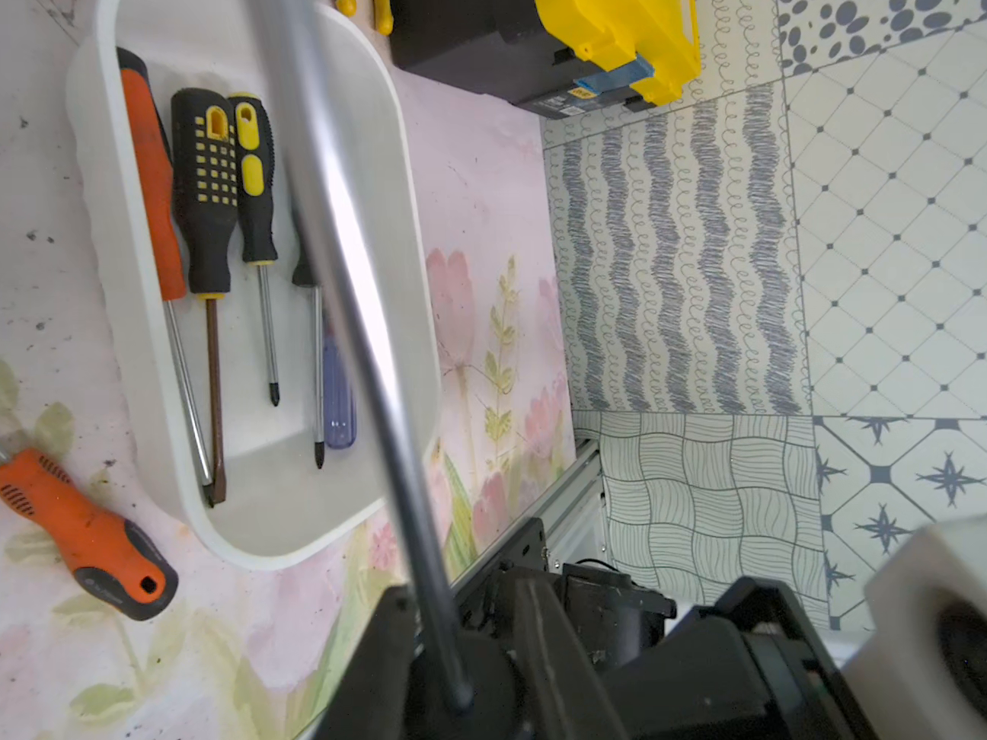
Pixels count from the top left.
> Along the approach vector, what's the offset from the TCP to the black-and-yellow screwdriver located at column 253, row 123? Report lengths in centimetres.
The gripper's remaining advance to be level with the black-and-yellow screwdriver located at column 253, row 123 is 22.0 cm.
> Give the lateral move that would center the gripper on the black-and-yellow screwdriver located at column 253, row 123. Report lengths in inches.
Lining my fingers up with the black-and-yellow screwdriver located at column 253, row 123 takes a sideways move of 4.3 in to the left.
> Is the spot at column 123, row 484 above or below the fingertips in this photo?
The spot at column 123, row 484 appears above the fingertips in the photo.
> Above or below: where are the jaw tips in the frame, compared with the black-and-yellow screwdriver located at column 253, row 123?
The jaw tips appear below the black-and-yellow screwdriver located at column 253, row 123 in the frame.
